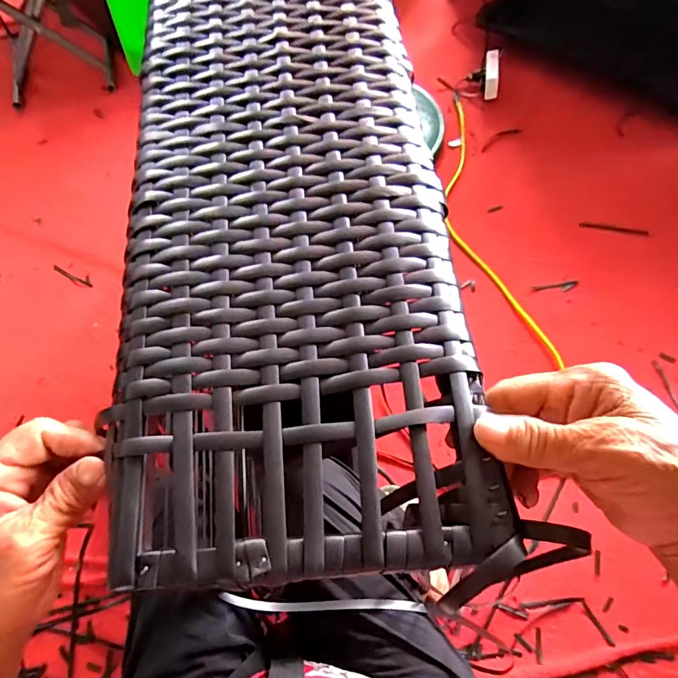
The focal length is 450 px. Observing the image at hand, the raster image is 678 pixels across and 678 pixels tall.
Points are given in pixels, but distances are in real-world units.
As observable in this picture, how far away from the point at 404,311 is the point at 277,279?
72 millimetres

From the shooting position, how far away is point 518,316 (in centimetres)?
107.5

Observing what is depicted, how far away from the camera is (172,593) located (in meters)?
0.399

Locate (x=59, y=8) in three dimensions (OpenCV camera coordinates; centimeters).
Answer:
(-78.7, -89.8, 137.2)

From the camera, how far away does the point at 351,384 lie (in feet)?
0.733

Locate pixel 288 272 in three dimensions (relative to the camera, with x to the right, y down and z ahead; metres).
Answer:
(-0.029, -0.034, 0.257)

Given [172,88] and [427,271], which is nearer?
[427,271]

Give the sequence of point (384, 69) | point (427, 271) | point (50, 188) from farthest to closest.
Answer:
point (50, 188)
point (384, 69)
point (427, 271)

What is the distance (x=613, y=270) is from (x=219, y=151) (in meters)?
1.117

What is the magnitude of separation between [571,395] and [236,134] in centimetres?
25.5

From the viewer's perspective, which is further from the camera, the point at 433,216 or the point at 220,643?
the point at 220,643

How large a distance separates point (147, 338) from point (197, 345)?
0.028 metres

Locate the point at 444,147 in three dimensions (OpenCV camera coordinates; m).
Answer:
(0.278, -0.499, 1.348)

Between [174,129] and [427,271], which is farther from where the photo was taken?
[174,129]

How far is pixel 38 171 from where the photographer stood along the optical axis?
1.322m

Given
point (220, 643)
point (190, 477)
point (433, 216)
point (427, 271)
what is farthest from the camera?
point (220, 643)

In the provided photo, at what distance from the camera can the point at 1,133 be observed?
1.364 m

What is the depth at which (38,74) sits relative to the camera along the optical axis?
4.546ft

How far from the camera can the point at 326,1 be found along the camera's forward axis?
383 millimetres

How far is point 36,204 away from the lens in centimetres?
124.8

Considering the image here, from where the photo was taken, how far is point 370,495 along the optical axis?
0.198 metres

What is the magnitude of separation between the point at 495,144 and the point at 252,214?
1.237 metres

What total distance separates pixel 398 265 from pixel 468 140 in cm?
123.4
